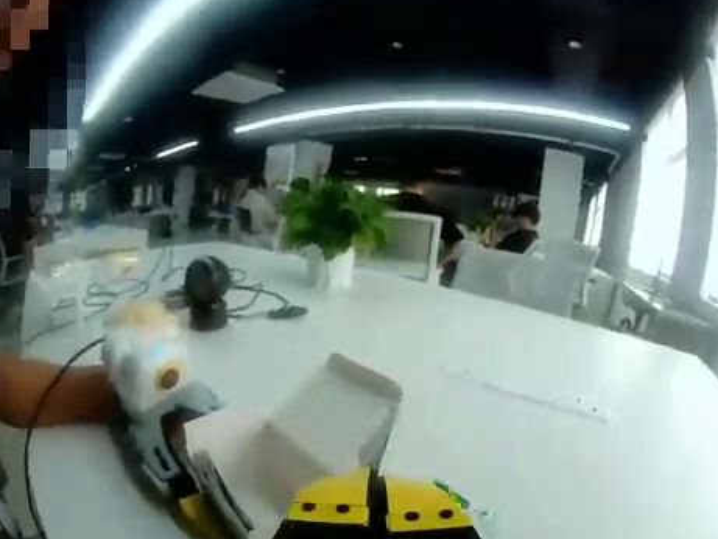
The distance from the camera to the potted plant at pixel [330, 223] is 87.7 cm.
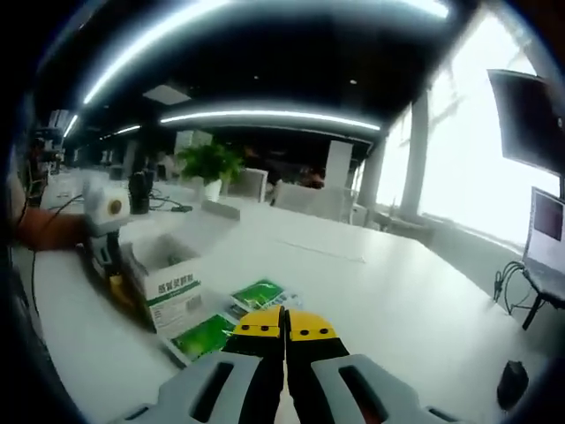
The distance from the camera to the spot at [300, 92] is 281.6 cm.
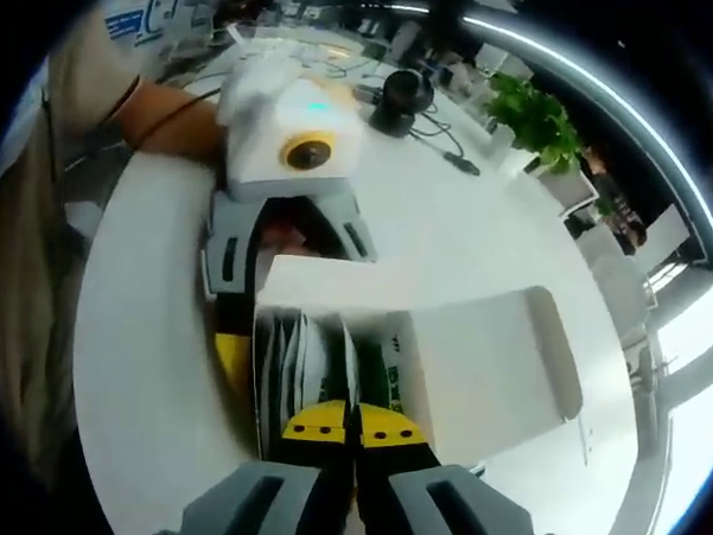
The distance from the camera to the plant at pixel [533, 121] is 44.7 cm.
